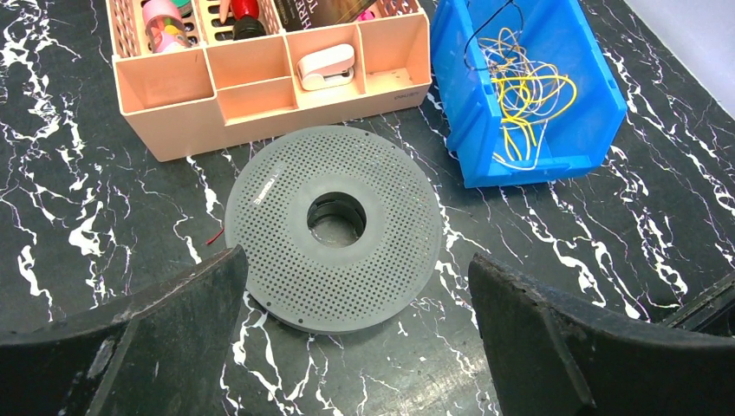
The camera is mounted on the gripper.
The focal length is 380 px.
camera to the book seen at (312, 16) distance pls

~42.9 centimetres

Test item: indicate whether the book seen at (312, 16) is located left or right of the gripper.

Left

fingertips to the blue plastic bin seen at (557, 39), forward component along the gripper's pointing direction only?

~36.5 centimetres

Estimate the left/right move needed to align the gripper with the blue plastic bin seen at (557, 39).

Right 24.1 centimetres

